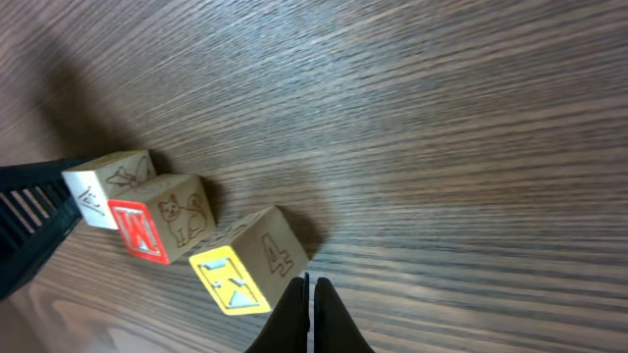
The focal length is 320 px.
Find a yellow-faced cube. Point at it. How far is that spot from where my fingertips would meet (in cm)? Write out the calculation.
Where the fingertips would meet: at (310, 292), depth ≈ 9.5 cm
Yellow-faced cube: at (247, 265), depth ≈ 11.1 cm
Ahead = object depth − fingertip depth = 11.1 − 9.5 = 1.6 cm
Right of the fingertips ≈ -2.2 cm
Down from the fingertips ≈ -0.4 cm
Straight-line distance = √(ahead² + right² + down²) = √(1.6² + (-2.2)² + (-0.4)²) = 2.7 cm
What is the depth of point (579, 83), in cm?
7.2
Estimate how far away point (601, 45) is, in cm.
6.8
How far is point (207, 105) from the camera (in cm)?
12.8
